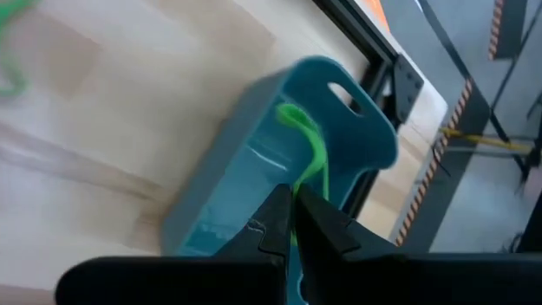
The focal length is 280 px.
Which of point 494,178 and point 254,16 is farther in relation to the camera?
point 494,178

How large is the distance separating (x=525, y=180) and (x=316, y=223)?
379.0 cm

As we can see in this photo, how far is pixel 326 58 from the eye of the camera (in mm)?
192

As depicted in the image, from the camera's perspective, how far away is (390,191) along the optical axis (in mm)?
396

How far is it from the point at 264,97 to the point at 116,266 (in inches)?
6.49

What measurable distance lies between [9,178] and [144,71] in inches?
4.43

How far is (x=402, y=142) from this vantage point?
0.388m

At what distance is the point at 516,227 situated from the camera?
305.5 centimetres

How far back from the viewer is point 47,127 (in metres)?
0.185

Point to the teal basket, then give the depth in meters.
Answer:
(253,161), 0.268 meters

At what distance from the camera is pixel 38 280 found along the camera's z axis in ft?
0.653

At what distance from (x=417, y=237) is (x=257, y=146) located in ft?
7.193

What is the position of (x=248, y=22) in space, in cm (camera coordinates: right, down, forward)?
(-1.9, -11.2, 24.1)

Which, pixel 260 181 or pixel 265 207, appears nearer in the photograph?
pixel 265 207

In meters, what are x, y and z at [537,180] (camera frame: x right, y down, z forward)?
(2.530, 0.269, 2.657)

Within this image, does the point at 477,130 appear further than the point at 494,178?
No

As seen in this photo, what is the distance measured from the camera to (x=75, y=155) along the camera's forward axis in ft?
0.644

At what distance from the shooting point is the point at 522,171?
2812 millimetres

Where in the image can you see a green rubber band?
[316,153]
